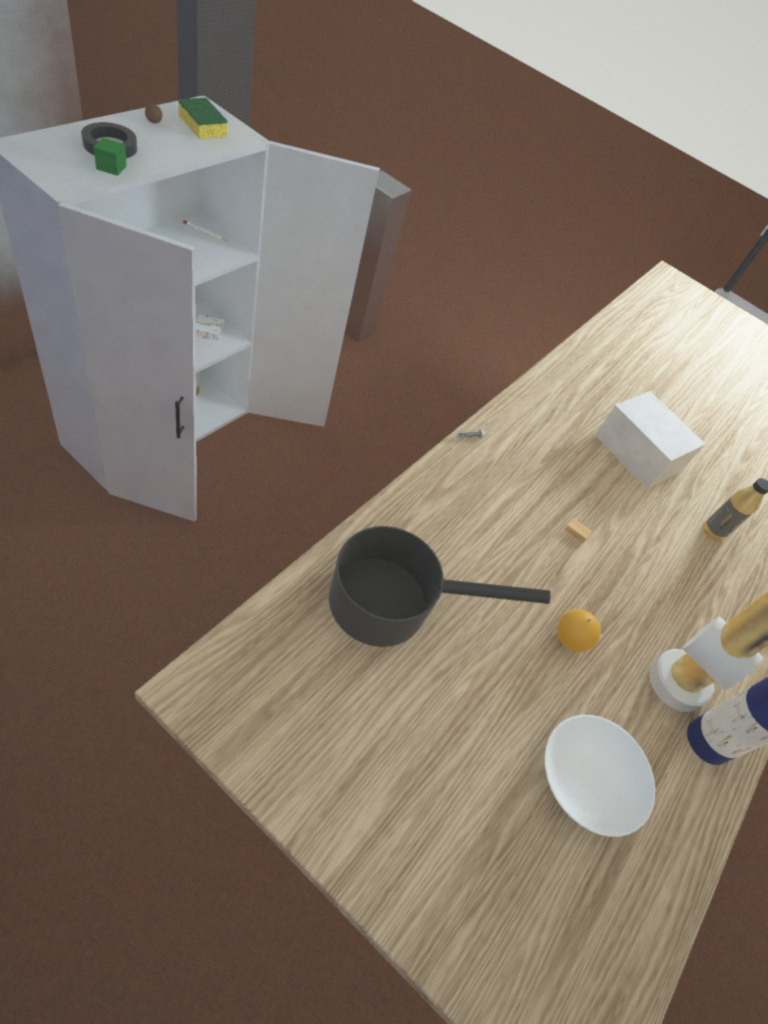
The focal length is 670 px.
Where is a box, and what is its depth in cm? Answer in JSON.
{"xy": [648, 439], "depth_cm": 135.6}
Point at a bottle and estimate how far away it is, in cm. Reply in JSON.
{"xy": [735, 510], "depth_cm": 128.9}
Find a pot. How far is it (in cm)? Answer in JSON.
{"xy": [398, 586], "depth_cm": 112.3}
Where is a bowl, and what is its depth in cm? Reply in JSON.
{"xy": [600, 775], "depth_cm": 100.5}
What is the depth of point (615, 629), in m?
1.173
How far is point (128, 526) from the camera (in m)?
2.016
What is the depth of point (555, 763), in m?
0.993
